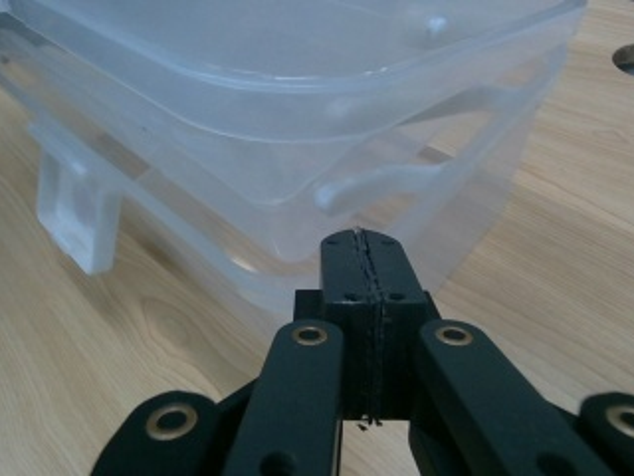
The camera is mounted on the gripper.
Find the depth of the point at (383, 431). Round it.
0.20 m
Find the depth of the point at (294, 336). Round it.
0.07 m
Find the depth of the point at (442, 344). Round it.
0.07 m
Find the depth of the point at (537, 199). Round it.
0.27 m
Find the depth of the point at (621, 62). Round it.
0.34 m
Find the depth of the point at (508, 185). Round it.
0.25 m
